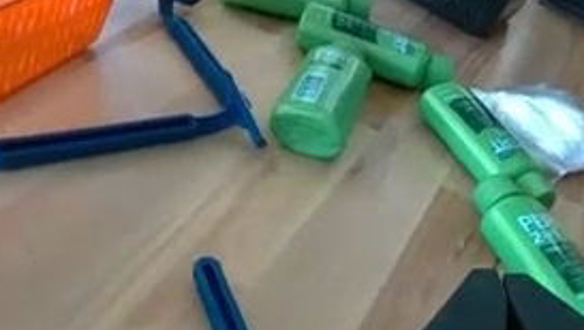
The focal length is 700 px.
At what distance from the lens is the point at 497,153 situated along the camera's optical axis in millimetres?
366

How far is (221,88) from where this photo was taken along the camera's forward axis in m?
0.370

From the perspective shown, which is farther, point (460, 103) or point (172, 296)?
point (460, 103)

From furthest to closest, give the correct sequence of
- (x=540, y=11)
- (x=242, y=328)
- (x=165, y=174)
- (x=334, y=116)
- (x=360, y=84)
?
(x=540, y=11) → (x=360, y=84) → (x=334, y=116) → (x=165, y=174) → (x=242, y=328)

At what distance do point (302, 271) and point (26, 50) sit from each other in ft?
0.490

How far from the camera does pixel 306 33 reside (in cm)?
42.8

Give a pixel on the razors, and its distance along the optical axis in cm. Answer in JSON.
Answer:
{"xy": [185, 41], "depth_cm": 40.2}

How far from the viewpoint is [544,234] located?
0.311m

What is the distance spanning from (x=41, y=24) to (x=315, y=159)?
133 mm

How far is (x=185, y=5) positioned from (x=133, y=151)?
152 millimetres

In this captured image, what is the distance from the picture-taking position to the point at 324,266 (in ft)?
0.972

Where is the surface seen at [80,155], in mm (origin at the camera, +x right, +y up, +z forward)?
(-85, 4, 310)

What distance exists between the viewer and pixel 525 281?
9.7cm

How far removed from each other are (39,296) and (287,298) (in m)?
0.086

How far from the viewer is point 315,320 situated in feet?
0.890

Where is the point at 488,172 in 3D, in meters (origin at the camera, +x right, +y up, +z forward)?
(0.106, -0.004, 0.363)

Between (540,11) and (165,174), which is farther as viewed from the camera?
(540,11)

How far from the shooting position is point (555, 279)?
0.961 feet
